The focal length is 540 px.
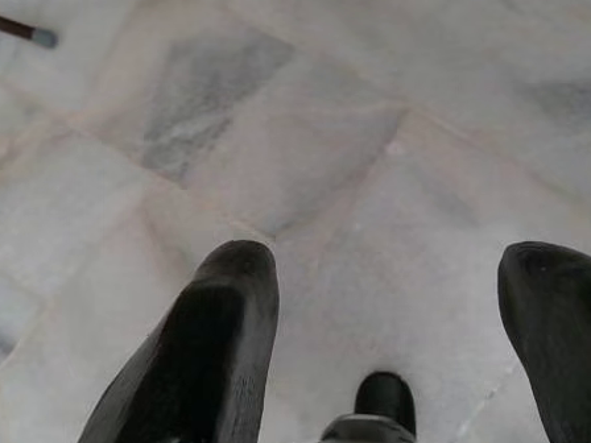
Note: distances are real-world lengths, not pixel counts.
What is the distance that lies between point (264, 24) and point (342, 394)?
50.9 centimetres

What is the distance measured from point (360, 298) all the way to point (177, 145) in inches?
12.90

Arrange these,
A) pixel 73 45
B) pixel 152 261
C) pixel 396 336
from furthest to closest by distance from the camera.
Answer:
pixel 73 45 → pixel 152 261 → pixel 396 336

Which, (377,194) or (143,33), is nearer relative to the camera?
(377,194)

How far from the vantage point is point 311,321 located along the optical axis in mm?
655

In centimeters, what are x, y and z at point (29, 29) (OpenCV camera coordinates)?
(-39.6, -28.6, 81.4)

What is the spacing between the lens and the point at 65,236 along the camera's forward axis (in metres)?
0.759

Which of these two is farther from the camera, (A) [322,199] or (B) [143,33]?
(B) [143,33]

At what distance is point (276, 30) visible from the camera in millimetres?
748

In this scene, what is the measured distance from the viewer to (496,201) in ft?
2.093

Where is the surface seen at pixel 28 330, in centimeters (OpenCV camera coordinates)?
(-36.4, 14.9, 74.2)

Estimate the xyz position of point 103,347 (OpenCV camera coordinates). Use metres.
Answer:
(-0.252, 0.166, 0.712)

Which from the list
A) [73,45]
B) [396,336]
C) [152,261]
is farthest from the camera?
[73,45]

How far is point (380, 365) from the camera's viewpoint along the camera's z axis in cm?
62.8

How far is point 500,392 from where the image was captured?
59.5cm

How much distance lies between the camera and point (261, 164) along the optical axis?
0.709 m

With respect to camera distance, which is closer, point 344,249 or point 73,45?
point 344,249

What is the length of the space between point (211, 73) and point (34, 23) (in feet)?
1.068

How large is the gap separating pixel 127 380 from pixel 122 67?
0.814 metres

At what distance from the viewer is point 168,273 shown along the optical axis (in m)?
0.709

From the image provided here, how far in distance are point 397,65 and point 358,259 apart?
26.0 centimetres

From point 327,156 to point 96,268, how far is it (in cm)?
34.8

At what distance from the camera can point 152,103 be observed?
0.772 metres
